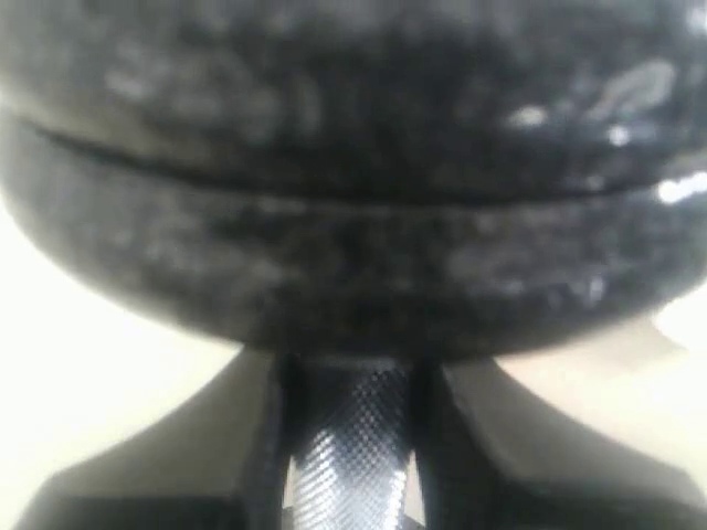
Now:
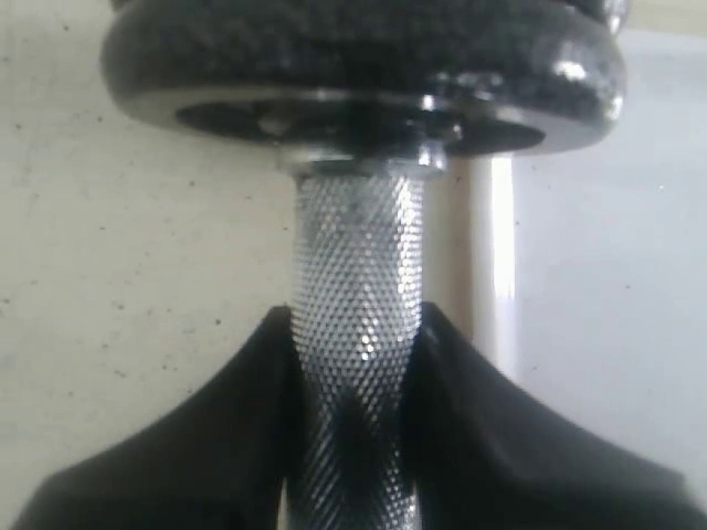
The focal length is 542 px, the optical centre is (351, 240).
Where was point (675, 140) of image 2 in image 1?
out of view
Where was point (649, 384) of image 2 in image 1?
out of view
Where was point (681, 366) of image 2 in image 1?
out of view
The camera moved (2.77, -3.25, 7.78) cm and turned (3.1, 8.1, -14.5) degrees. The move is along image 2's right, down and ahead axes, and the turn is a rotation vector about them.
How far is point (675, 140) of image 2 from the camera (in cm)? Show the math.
In image 1: out of view, so can't triangulate
Depth ≈ 20.0 cm
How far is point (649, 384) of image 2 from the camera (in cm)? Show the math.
In image 1: out of view, so can't triangulate
Depth ≈ 18.8 cm
